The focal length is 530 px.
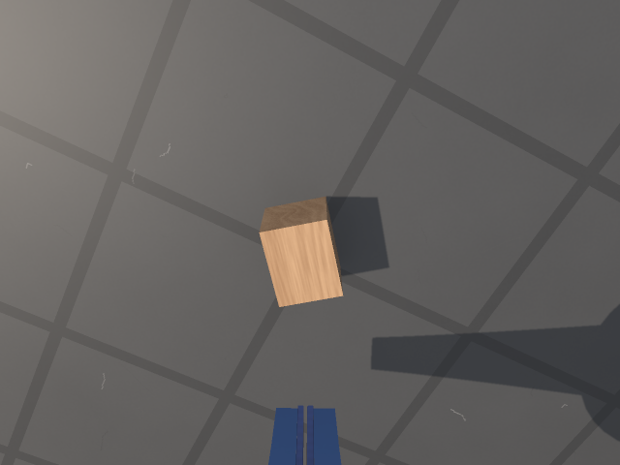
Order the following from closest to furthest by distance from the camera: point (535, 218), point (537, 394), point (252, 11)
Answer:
point (252, 11) → point (535, 218) → point (537, 394)

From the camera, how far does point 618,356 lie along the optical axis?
0.555 feet

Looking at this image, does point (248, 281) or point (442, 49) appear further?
point (248, 281)

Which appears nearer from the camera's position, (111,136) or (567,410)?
(111,136)

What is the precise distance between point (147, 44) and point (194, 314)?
80 millimetres

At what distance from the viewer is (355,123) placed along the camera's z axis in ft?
0.459

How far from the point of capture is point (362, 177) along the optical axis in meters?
0.146

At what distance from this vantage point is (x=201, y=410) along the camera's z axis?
179mm

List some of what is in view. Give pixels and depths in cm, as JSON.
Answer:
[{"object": "block", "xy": [301, 252], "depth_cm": 13.6}]

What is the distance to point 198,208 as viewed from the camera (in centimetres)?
15.0

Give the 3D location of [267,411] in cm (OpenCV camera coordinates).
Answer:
(-1.4, 6.1, 17.9)

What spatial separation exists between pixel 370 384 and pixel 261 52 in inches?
4.29

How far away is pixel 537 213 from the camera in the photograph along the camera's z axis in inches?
5.90

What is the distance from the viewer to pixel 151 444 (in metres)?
0.185

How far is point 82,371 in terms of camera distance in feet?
0.568

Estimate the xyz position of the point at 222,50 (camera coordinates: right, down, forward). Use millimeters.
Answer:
(-22, -46, 133)

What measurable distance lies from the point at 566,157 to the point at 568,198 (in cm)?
1.2

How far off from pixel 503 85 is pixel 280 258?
73 millimetres
